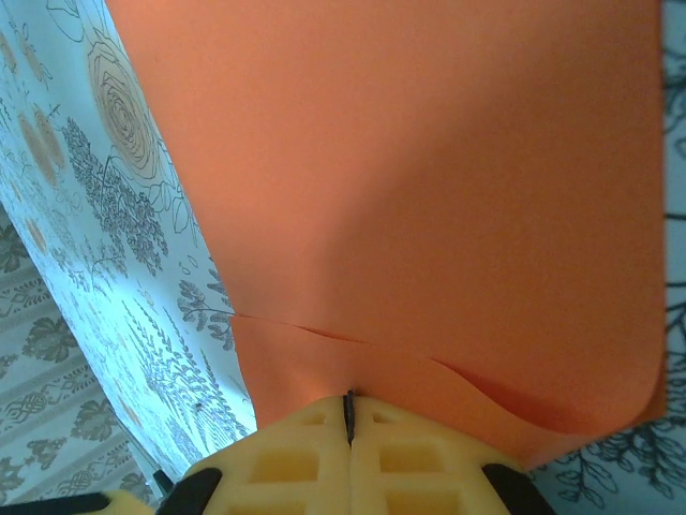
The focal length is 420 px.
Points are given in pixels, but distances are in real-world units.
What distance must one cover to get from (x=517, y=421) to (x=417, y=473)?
0.02 meters

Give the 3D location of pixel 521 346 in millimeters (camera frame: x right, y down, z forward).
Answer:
(24, 12, 56)

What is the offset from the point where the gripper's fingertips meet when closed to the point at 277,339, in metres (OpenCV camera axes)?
(-0.019, -0.014, 0.014)

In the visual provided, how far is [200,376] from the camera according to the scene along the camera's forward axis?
0.18 m

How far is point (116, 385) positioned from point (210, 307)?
371 mm

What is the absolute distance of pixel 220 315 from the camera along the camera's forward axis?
0.13 meters

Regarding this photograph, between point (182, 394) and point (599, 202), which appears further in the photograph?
point (182, 394)

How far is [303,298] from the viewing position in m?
0.09

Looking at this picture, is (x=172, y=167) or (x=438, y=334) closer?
(x=438, y=334)

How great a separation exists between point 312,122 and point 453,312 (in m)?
0.04

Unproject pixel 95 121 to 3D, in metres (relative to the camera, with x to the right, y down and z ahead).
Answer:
(-0.084, -0.045, 0.139)

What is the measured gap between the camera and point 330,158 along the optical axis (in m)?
0.07

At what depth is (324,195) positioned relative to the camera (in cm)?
7.2

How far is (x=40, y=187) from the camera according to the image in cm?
26.4

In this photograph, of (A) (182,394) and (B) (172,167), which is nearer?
(B) (172,167)

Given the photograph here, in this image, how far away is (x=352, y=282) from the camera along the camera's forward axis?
7.7cm

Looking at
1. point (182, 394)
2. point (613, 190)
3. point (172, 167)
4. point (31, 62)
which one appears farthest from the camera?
point (182, 394)

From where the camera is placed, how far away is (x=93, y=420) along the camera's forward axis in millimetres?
615

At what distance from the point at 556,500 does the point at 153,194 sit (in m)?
0.13

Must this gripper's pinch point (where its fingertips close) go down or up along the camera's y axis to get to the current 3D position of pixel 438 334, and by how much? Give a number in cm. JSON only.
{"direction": "up", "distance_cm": 2.3}

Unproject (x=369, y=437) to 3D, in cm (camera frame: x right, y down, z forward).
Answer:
(0.4, 3.0, 7.1)

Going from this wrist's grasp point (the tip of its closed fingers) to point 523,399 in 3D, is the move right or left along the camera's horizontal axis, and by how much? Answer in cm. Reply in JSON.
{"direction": "right", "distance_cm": 2.4}

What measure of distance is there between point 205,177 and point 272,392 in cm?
6.4

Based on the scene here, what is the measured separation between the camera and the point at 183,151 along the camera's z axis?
101 millimetres

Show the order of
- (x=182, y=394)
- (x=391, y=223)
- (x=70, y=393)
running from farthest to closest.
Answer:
(x=70, y=393)
(x=182, y=394)
(x=391, y=223)

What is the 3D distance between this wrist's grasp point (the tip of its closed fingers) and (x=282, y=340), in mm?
26
